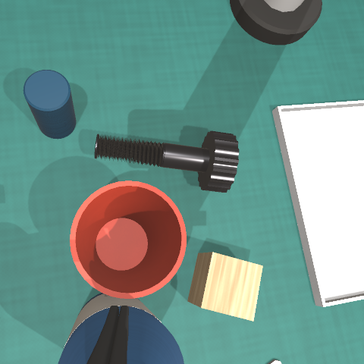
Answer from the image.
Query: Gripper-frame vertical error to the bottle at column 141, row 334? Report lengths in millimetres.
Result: 23 mm down
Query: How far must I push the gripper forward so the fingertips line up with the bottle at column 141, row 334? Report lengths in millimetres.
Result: 30 mm
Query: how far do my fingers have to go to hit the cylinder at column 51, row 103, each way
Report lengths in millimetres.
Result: 58 mm left, then 83 mm up, then 130 mm forward
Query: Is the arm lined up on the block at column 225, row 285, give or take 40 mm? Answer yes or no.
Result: no
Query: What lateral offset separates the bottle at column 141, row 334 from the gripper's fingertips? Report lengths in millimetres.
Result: 6 mm right
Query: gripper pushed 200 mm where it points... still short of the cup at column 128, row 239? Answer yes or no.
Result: no
